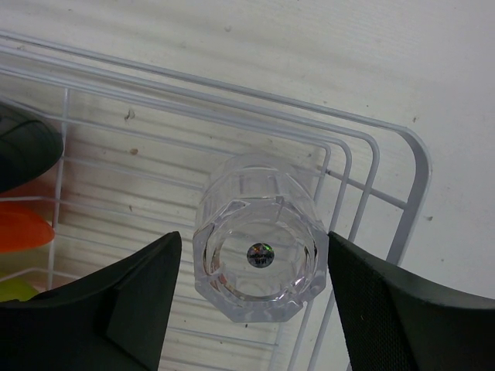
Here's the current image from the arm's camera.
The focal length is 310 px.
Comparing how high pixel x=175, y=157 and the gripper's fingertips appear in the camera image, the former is higher.
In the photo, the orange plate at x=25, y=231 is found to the left of the gripper.
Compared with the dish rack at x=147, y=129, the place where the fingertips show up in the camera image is lower.
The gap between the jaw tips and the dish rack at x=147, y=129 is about 13.4 centimetres.
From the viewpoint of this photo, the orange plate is 17.9 centimetres away.
